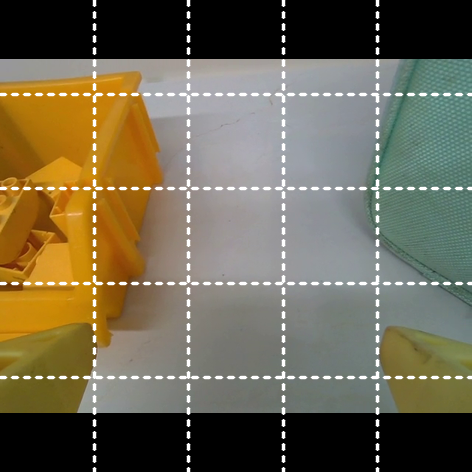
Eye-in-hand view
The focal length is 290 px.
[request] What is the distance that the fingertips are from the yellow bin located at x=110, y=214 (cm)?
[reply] 8.8
